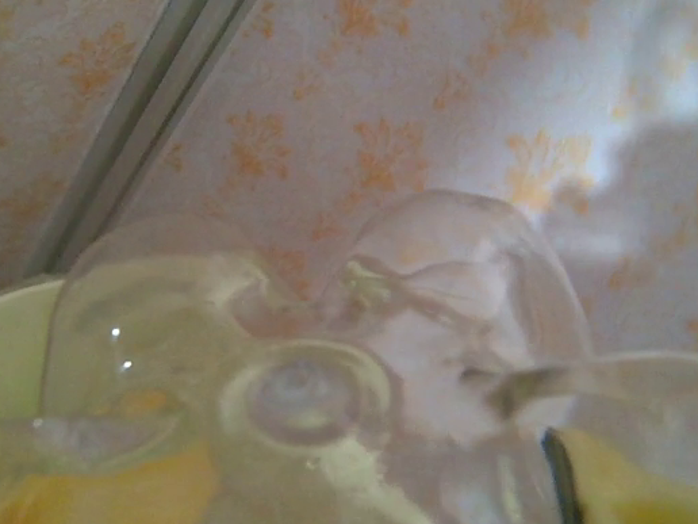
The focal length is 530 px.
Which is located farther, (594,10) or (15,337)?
(594,10)

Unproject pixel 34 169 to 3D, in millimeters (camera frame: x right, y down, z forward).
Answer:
(-211, -62, 348)

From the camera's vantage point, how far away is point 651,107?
0.274 metres

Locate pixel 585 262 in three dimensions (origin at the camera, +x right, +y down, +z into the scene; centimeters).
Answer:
(13.6, 0.0, 30.9)

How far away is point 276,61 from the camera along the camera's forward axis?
341 millimetres

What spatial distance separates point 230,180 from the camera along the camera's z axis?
382 mm

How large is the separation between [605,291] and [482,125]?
4.70 inches

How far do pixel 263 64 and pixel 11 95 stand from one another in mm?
148

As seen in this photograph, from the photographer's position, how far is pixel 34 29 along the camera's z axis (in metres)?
0.258

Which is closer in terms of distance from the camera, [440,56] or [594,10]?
[594,10]

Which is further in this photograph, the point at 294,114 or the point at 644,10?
the point at 294,114

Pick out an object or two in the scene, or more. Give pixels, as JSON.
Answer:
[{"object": "clear bottle", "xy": [306, 400]}]

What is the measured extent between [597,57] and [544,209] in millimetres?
84

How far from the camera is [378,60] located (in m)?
0.317

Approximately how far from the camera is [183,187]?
15.75 inches

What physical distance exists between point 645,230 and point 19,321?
0.322m

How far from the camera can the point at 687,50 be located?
10.28 inches

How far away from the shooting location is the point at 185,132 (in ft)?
1.254
